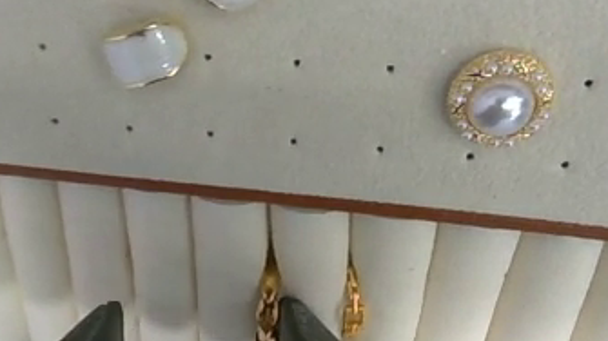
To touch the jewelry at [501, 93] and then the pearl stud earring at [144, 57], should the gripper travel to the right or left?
left

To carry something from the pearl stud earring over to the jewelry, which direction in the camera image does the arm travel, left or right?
right

